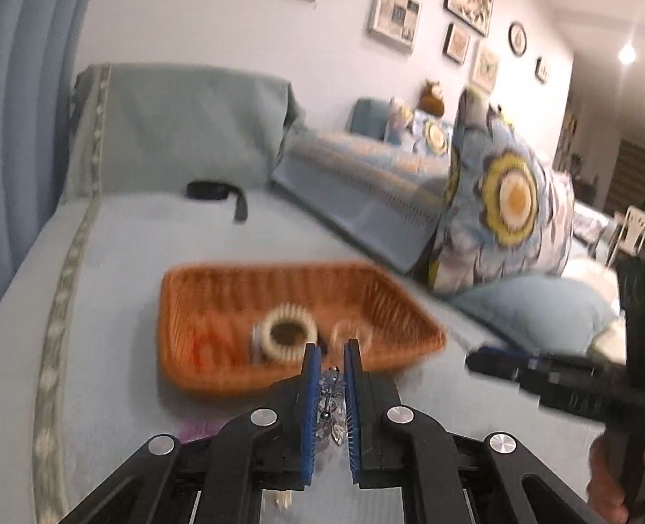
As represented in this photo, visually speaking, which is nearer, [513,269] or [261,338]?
[261,338]

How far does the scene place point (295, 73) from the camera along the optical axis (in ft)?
4.08

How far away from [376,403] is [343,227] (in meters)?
0.73

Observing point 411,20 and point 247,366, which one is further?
point 411,20

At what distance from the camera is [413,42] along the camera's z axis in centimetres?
141.3

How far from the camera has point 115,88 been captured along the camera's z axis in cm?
81.2

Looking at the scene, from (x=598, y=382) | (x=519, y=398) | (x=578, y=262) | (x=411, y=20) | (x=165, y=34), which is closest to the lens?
(x=598, y=382)

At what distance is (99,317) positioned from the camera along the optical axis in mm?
346

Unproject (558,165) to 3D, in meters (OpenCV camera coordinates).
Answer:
(3.249, -1.372, 3.561)

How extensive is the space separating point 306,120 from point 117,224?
0.99 m

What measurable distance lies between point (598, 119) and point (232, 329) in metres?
5.86

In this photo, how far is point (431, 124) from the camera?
138.7 centimetres

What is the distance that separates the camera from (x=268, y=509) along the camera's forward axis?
0.628 feet

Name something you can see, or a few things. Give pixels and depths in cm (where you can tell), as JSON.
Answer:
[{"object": "cream ring hair tie", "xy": [287, 332]}, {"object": "flowered pillow", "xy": [500, 200], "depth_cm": 51.2}, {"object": "orange wicker basket", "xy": [225, 377], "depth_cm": 23.5}, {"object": "black strap", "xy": [215, 192], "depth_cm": 96.9}]

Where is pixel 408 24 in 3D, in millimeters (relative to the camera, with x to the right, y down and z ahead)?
(434, -1238, 1346)

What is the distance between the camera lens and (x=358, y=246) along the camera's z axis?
77.1 cm

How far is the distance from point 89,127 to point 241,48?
656 mm

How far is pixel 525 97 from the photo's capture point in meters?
2.08
